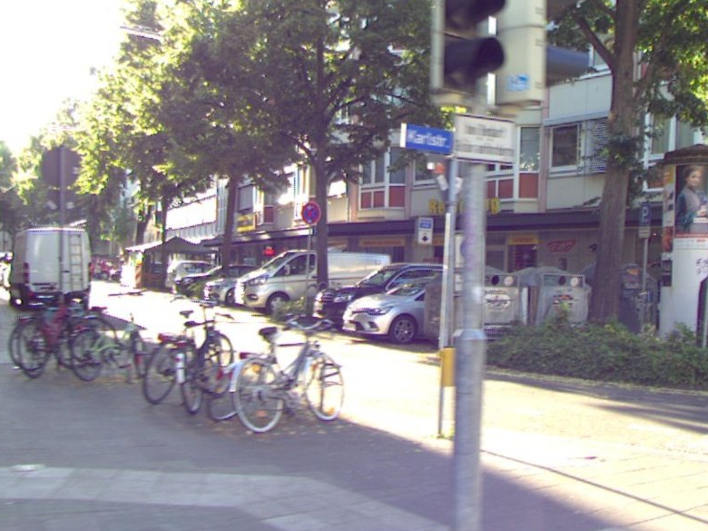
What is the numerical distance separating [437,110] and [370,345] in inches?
511

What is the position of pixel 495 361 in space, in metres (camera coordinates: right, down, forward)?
(2.36, 1.55, 15.10)

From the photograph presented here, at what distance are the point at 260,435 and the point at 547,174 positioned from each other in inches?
946

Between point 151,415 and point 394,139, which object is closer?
point 151,415

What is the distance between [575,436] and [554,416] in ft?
4.10

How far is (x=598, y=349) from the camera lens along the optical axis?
14.2 m

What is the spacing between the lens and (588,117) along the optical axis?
2900 cm

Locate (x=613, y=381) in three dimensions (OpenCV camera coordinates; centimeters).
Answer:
(375, 163, 1313)

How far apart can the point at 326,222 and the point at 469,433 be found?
55.7 feet

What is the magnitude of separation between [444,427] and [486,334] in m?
8.52

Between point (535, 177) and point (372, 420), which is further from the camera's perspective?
point (535, 177)

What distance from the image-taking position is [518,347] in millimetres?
14771

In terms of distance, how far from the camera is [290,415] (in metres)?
8.71

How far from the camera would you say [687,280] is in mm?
18543

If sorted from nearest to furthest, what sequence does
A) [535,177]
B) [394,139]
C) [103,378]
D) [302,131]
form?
1. [103,378]
2. [302,131]
3. [535,177]
4. [394,139]

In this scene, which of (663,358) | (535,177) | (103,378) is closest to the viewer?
(103,378)

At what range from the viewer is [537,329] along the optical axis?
612 inches

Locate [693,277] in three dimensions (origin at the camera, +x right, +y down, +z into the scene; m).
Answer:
(6.89, 0.24, 18.48)

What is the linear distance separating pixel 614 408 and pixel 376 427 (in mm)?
3244

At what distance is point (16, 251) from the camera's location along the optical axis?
27.0m

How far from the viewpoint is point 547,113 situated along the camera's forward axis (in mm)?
29951

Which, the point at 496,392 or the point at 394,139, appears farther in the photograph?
the point at 394,139

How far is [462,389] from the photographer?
11.5 meters
